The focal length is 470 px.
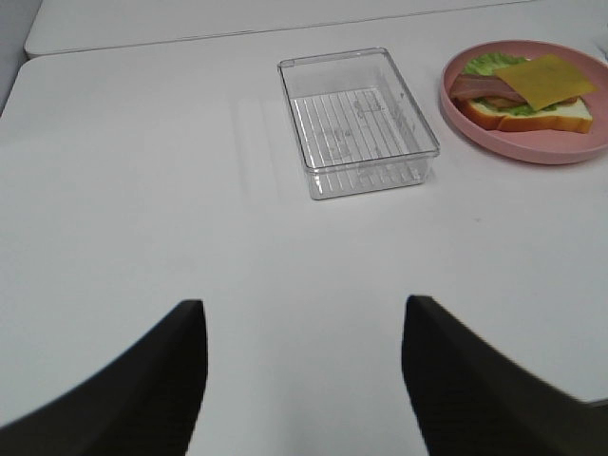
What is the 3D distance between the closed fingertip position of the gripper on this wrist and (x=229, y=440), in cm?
25.3

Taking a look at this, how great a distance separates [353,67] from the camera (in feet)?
1.888

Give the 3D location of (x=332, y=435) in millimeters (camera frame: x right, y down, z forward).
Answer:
(21, 160, 331)

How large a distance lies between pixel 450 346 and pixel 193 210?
15.95 inches

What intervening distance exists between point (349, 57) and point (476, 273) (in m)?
0.297

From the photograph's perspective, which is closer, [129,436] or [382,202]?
[129,436]

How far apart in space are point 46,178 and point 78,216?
0.074 meters

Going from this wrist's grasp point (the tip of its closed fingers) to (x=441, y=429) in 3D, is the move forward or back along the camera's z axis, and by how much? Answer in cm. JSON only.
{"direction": "back", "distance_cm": 2.5}

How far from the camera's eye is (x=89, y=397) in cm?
7.5

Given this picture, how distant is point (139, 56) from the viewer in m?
0.656

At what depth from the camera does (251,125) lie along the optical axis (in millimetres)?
555

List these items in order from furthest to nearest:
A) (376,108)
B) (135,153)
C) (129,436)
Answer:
(376,108) → (135,153) → (129,436)

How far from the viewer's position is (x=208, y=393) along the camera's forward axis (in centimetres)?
35.2

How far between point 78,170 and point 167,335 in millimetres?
472

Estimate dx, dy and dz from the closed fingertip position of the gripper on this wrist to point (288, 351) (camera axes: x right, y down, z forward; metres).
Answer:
(-0.011, 0.083, 0.251)

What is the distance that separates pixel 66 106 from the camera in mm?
585

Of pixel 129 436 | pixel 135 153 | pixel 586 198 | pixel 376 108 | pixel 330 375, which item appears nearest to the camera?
pixel 129 436

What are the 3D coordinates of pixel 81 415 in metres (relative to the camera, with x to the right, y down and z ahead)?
(-0.032, 0.031, 0.069)

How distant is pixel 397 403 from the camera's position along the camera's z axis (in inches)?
13.54

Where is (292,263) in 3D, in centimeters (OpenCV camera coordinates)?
(-0.9, 5.1, 42.7)

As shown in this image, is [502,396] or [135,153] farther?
[135,153]

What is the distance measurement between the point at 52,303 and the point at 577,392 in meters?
0.423

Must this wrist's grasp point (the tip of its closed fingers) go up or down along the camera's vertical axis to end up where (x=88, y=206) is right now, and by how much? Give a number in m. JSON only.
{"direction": "up", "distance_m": 0.032}

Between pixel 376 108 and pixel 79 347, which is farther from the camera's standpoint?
pixel 376 108

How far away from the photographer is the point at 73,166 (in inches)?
20.29

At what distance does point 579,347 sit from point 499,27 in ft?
1.615

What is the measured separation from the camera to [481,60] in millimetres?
580
